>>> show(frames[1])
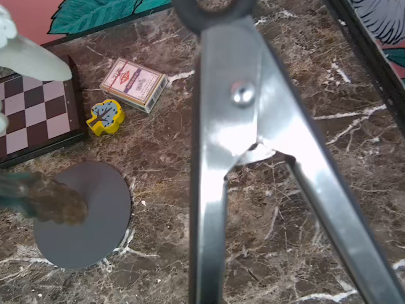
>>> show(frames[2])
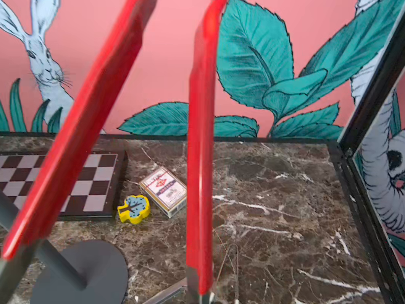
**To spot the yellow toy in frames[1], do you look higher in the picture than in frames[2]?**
yes

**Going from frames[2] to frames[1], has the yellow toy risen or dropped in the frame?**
risen

